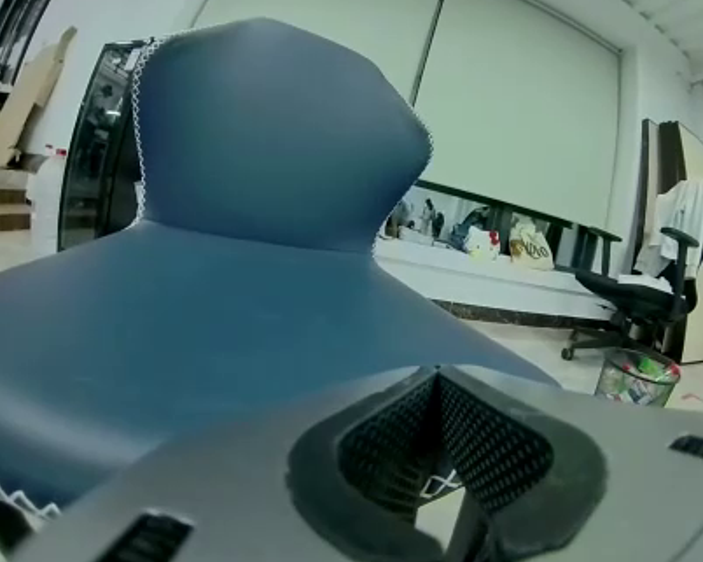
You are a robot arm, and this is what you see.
Operator: How far off is the spot at pixel (654, 69) from whoever took this picture? Use centimeters. Roughly is fine.
Robot: 84
Operator: Between the spot at pixel (653, 240) and the spot at pixel (555, 254), what's the distance? Use centimeters. Roughly is fine.
Robot: 78
Operator: From where the camera sits, does the spot at pixel (653, 240) lie nearer than the spot at pixel (354, 149)?
Robot: no
